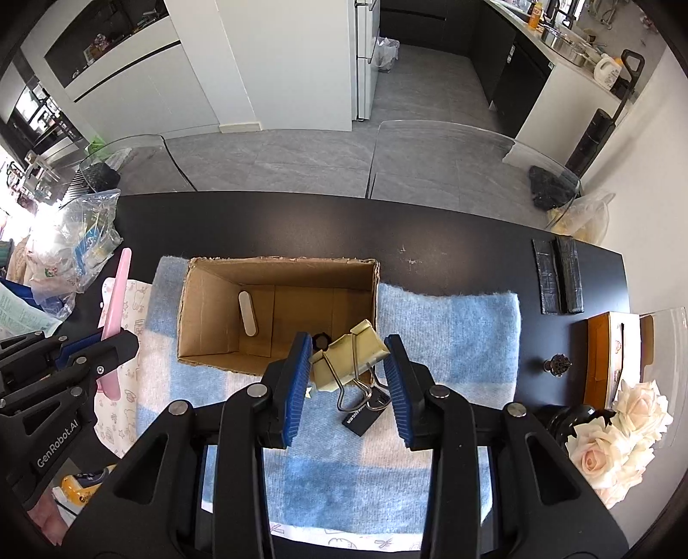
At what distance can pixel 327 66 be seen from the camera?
3.331 ft

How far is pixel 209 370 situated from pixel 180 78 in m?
1.699

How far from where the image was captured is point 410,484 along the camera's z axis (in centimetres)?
27.1

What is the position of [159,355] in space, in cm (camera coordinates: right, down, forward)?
(-29.5, 13.0, 33.1)

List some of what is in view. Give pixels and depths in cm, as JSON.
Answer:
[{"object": "cream binder clip", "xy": [350, 359], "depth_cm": 10.3}, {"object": "white stick", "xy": [247, 313], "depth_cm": 34.5}, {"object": "open cardboard box", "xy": [275, 310], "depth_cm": 35.2}]

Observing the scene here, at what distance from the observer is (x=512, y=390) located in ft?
0.976

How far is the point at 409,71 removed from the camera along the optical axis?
1.676 meters

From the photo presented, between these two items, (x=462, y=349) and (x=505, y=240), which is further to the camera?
(x=505, y=240)

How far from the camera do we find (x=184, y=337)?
22.7cm

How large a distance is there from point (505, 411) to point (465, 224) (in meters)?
0.407

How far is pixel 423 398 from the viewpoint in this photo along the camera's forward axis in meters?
0.074

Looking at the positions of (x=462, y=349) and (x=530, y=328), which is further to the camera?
(x=530, y=328)

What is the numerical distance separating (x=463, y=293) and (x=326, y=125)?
1.431 meters

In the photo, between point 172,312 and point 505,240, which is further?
point 505,240

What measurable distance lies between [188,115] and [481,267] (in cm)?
196.0

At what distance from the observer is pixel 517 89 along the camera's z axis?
1.034 m

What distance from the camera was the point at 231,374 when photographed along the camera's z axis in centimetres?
32.8

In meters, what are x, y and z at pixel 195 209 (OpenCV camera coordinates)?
(-0.295, -0.127, 0.452)
